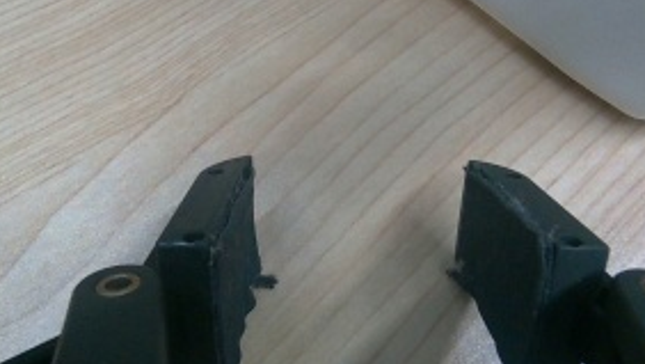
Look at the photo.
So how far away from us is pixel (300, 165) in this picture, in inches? 4.6 in
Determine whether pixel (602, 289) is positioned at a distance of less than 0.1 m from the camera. yes
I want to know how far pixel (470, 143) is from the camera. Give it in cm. 12.3 cm
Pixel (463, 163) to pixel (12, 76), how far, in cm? 11.6 cm
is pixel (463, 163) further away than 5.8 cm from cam yes
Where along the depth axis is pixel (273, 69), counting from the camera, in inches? 5.1 in
